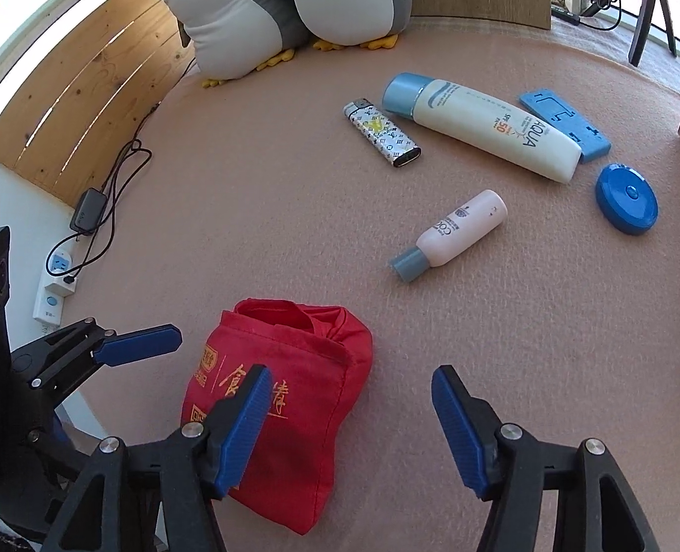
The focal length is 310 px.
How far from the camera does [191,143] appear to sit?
0.312 metres

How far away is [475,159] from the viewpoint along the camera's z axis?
179mm

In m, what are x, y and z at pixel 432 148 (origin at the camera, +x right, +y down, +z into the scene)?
(0.063, -0.089, 0.193)

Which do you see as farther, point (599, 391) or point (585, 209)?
point (585, 209)

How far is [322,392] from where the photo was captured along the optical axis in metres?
0.126

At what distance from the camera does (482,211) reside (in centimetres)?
14.7

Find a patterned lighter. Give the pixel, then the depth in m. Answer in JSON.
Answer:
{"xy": [382, 132], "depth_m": 0.200}

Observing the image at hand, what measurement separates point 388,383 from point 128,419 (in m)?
0.244

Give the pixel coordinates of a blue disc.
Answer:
(627, 206)

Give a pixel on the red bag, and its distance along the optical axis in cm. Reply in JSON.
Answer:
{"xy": [289, 392], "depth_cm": 12.9}

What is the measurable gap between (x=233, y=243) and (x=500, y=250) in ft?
0.611

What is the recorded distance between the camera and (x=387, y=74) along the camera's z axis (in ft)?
0.788

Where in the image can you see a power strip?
[56, 284]

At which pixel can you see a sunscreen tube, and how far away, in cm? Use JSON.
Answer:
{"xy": [483, 131], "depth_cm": 16.1}

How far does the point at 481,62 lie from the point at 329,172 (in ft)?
0.610

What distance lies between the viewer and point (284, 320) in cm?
15.1

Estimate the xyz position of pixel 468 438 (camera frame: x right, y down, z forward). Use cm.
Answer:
(3.7, 4.7, 7.4)

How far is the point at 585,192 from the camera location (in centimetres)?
14.5

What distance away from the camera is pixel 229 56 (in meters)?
0.296

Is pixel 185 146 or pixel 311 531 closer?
pixel 311 531

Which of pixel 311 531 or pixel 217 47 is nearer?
pixel 311 531

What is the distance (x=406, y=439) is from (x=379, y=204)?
0.141 metres

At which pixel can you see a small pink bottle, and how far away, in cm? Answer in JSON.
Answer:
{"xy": [452, 234], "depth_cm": 14.9}
